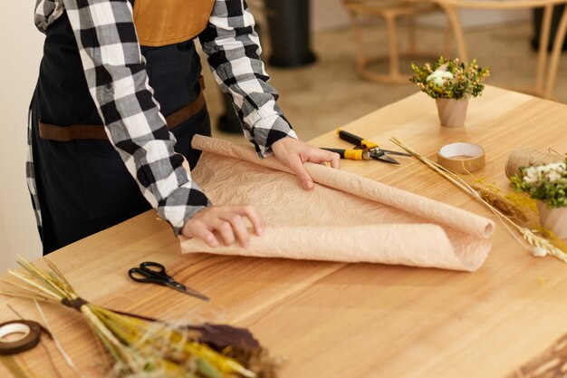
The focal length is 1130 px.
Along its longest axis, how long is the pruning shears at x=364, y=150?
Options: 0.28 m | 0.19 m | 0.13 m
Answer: 0.19 m
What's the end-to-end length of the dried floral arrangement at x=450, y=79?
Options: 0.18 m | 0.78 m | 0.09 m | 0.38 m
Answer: 0.18 m
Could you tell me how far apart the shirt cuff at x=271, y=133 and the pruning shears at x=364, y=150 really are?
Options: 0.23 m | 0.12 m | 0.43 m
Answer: 0.23 m
